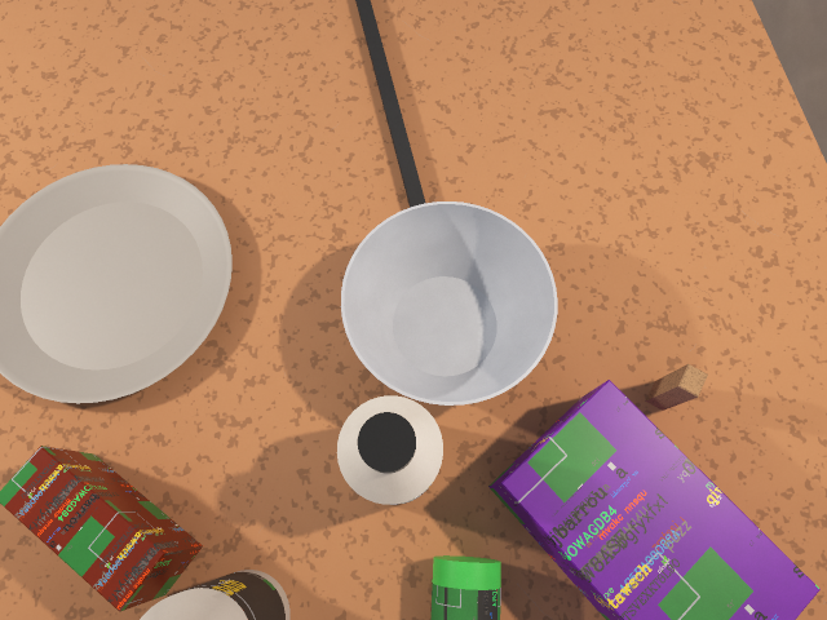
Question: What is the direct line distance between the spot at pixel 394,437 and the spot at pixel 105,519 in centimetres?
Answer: 18.7cm.

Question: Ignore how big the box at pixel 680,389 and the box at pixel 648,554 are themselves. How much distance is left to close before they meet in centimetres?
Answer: 3.3cm.

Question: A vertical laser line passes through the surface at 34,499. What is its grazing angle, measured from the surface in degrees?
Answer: 90 deg.

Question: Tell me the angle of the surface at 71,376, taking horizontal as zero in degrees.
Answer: 27 deg.

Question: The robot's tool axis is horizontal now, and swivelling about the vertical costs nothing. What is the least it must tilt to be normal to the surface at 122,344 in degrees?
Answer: 90 deg.

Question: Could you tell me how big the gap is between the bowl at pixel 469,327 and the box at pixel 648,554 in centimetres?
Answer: 3.6cm.

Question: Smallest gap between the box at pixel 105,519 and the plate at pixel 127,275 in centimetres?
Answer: 3.4cm.

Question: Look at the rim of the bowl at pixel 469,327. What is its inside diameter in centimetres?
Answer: 13.9cm.

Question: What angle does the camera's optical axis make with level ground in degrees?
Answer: 71 deg.

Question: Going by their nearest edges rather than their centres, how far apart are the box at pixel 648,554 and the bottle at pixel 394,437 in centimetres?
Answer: 3.7cm.

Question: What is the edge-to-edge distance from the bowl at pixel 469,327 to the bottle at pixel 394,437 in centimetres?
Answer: 0.4cm.

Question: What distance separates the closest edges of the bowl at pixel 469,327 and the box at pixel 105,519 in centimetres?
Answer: 15.7cm.

